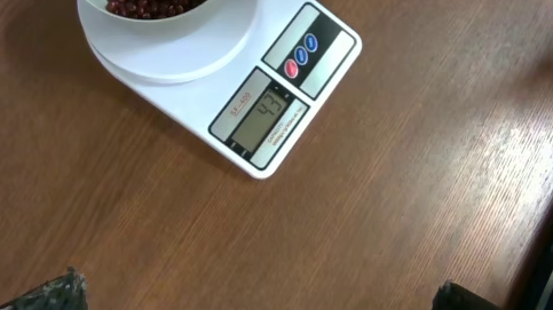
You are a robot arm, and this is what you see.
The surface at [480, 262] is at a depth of 30.9 centimetres.
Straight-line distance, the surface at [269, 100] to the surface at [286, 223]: 10.1 centimetres.
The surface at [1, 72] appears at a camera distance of 31.2 centimetres.
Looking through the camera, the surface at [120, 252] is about 28.8 centimetres away.
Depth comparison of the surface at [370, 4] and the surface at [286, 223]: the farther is the surface at [370, 4].
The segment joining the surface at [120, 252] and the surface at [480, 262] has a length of 29.4 centimetres.
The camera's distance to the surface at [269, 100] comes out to 30.3 centimetres.
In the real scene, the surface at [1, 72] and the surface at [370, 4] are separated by 33.2 centimetres, point to point.
